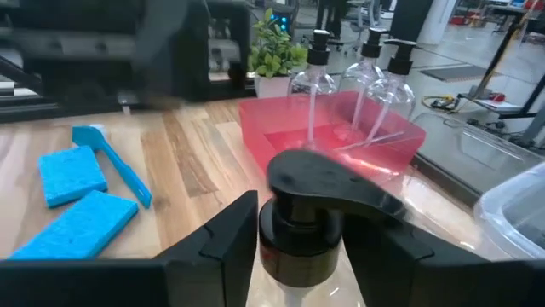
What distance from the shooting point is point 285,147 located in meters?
0.452

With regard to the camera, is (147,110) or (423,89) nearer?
(147,110)

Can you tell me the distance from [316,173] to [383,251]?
0.027 meters

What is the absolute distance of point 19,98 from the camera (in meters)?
0.467

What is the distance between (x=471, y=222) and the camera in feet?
1.155

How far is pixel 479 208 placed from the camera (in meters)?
0.158

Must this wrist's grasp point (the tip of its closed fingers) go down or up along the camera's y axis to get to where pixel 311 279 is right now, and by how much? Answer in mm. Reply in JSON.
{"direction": "down", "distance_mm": 20}

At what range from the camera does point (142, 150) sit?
415 mm

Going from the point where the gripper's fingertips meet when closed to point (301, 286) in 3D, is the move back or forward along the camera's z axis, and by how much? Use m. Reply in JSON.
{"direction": "back", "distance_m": 0.019}

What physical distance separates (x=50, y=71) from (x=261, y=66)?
0.379 m

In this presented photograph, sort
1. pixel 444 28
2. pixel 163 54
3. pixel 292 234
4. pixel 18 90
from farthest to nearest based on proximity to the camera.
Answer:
pixel 444 28 > pixel 18 90 > pixel 163 54 > pixel 292 234

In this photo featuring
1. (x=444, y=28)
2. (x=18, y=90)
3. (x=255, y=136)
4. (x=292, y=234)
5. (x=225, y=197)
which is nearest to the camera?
(x=292, y=234)

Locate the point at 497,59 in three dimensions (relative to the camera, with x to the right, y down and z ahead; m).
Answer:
(2.355, -1.030, 2.887)

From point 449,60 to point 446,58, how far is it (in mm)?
95

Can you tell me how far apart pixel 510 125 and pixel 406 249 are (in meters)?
3.558

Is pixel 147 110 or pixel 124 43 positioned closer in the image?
pixel 124 43

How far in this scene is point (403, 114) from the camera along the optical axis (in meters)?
0.391

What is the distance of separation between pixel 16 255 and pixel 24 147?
0.224m

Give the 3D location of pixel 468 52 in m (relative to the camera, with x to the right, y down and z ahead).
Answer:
(2.869, -1.541, 4.035)

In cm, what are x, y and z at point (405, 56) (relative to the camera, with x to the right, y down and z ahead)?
(17.2, -13.1, 35.8)

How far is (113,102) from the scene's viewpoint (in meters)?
0.496

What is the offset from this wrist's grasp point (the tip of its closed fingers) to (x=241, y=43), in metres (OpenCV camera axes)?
(-0.030, -0.089, 0.061)

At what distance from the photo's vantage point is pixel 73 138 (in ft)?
1.283

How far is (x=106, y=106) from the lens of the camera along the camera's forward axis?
493 millimetres

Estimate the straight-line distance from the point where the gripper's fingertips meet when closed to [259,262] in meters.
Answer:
0.191

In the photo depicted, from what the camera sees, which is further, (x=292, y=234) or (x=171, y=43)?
(x=171, y=43)

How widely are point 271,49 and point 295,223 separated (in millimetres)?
490
